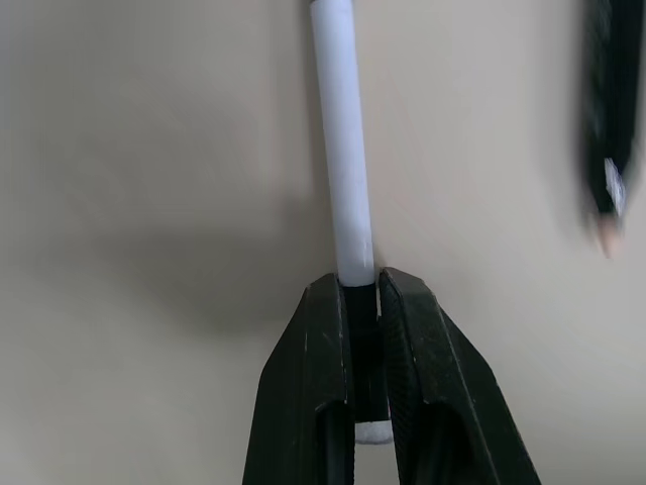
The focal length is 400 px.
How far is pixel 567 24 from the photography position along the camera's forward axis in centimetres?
8.7

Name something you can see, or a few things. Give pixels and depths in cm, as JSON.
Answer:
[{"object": "white marker", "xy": [338, 140], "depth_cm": 8.6}]

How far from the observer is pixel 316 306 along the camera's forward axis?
7.5 centimetres

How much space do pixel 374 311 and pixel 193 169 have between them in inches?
2.10

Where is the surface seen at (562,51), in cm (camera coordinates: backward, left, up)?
(-8.8, -5.3, 4.3)

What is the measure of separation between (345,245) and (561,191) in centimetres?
5.4

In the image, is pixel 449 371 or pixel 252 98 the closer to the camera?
pixel 449 371

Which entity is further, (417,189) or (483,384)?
(417,189)

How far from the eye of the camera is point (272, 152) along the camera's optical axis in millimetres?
91

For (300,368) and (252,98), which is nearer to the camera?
(300,368)

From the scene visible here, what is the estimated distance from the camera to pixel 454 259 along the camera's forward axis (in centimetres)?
9.6

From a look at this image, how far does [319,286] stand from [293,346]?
14 millimetres

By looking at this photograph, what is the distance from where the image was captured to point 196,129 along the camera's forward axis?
90 millimetres

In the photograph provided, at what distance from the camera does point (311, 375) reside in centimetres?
6.2

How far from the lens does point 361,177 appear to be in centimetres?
8.9

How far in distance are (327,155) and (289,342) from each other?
4.2 centimetres

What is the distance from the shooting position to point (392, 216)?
9.3 centimetres

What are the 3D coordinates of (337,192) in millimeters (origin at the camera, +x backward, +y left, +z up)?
(-89, -3, 12)
